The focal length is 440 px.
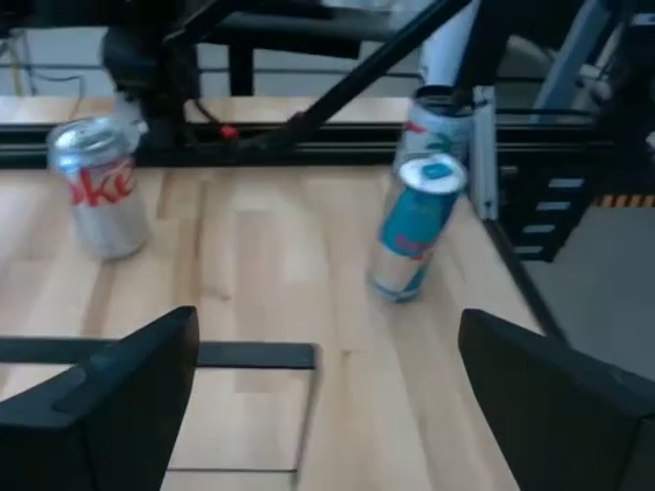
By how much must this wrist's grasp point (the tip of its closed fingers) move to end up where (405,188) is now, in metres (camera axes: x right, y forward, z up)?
(0.056, 0.221, 0.062)

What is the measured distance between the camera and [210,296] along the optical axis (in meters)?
0.396

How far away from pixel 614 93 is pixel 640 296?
1275mm

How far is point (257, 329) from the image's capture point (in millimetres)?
377

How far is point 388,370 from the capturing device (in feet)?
1.194

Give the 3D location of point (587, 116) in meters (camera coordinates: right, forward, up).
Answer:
(0.337, 0.604, 0.168)

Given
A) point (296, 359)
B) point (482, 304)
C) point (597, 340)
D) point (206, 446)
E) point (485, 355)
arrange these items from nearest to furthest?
point (485, 355) → point (296, 359) → point (206, 446) → point (482, 304) → point (597, 340)

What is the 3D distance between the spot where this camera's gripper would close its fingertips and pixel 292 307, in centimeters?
29.2

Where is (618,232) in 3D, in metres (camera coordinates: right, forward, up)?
(1.108, 1.778, 0.049)

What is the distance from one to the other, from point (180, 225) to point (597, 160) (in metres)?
0.521

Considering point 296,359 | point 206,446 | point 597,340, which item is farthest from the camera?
point 597,340

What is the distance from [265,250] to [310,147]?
170mm

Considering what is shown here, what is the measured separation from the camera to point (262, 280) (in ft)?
1.365

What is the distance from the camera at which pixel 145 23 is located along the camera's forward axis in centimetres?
41.3

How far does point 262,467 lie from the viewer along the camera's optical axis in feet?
0.984

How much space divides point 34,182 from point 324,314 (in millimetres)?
369

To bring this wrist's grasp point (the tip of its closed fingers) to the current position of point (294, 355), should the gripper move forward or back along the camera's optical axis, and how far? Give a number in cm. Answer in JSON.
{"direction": "forward", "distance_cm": 5.9}

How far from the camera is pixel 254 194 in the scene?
0.503 metres

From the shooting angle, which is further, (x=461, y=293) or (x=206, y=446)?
(x=461, y=293)

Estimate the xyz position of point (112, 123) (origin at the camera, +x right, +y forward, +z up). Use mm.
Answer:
(-184, 362, 104)

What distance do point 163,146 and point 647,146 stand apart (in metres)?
0.595

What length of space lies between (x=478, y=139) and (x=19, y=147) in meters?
0.537

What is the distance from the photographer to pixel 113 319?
14.42 inches

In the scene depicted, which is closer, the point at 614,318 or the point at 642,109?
the point at 642,109

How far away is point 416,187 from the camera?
326mm

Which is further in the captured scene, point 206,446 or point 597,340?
point 597,340

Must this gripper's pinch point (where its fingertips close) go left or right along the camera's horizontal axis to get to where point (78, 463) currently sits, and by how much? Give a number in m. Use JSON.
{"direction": "left", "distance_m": 0.033}
